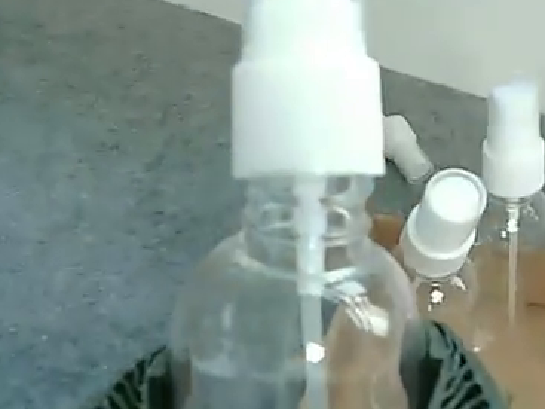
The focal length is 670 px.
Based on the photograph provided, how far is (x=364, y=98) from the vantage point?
3.65 inches

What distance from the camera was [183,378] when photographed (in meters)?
0.11

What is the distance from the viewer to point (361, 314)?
9.8 cm

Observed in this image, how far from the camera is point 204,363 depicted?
0.344 feet

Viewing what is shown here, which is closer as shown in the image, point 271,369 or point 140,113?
point 271,369

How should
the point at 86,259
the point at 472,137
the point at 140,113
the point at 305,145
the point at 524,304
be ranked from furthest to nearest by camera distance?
the point at 140,113, the point at 472,137, the point at 86,259, the point at 524,304, the point at 305,145

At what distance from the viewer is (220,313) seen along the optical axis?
10.4 cm

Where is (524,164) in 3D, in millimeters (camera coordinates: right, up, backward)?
(92, 15, -240)

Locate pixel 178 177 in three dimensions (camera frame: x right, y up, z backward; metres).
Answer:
(-0.058, 0.017, -0.423)

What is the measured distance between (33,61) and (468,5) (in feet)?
1.05

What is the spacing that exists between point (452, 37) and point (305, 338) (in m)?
0.39

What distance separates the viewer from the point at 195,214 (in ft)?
1.31

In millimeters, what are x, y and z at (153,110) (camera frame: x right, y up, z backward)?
(-82, 64, -470)

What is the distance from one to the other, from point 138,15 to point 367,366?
505 millimetres

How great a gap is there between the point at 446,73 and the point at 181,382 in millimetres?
399

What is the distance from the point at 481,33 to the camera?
1.413 ft

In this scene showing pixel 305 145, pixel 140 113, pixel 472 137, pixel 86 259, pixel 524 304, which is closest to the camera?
pixel 305 145

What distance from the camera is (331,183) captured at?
0.308 feet

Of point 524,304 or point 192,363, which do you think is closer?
point 192,363

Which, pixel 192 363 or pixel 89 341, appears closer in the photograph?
pixel 192 363

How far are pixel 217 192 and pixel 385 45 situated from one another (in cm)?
17.1

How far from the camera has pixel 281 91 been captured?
0.09 meters

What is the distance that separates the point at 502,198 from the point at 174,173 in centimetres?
23.0
